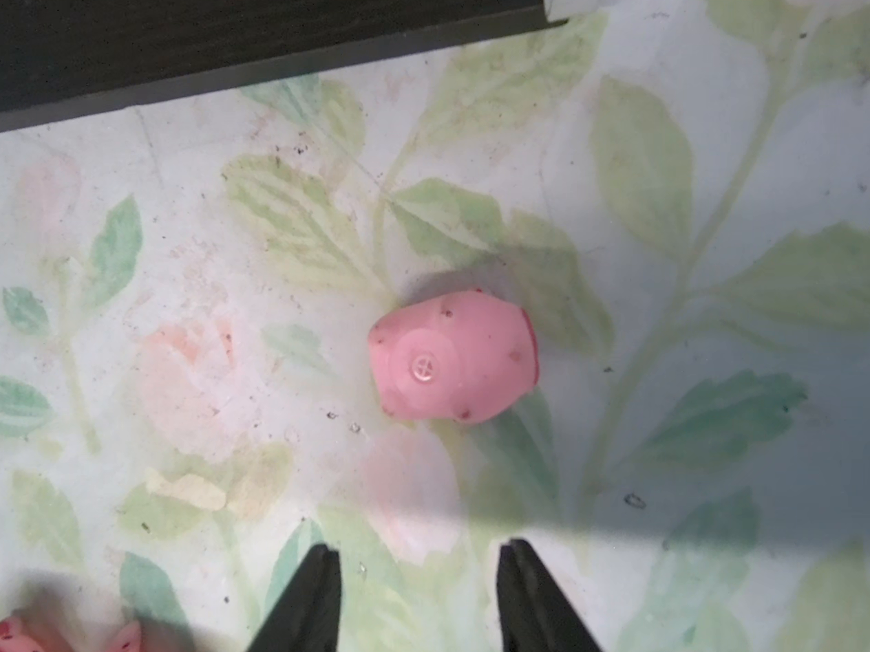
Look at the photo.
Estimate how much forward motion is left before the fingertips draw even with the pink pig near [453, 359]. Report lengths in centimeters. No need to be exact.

3 centimeters

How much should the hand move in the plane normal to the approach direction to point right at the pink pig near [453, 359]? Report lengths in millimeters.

Right: 11 millimeters, up: 24 millimeters

